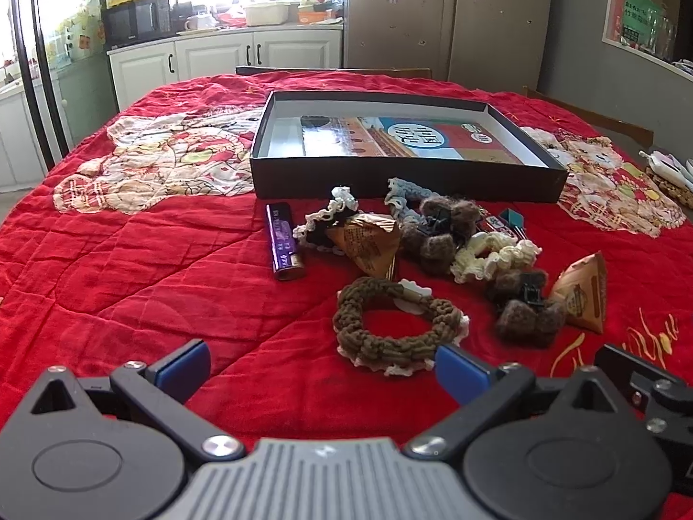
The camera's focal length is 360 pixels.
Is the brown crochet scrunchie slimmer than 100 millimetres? yes
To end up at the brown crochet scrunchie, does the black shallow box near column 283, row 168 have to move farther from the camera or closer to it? closer
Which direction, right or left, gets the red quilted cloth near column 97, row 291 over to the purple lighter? right
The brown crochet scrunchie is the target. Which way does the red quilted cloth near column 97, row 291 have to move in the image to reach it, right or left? right
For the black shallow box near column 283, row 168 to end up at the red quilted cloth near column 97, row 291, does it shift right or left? left
